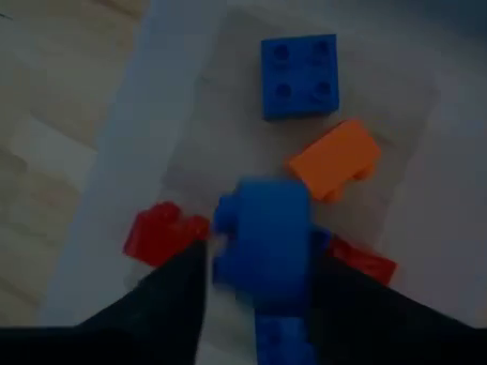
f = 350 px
Query: If a gripper meant to grasp the leftmost of the blue block at column 300, row 90 or the red block at column 374, row 265 in the image slipped onto the other one, which did it end up grasping?
Result: the red block
Query: Would the red block at column 374, row 265 be in the half of this photo touching the neighbouring image if the neighbour went on the right?
Result: yes
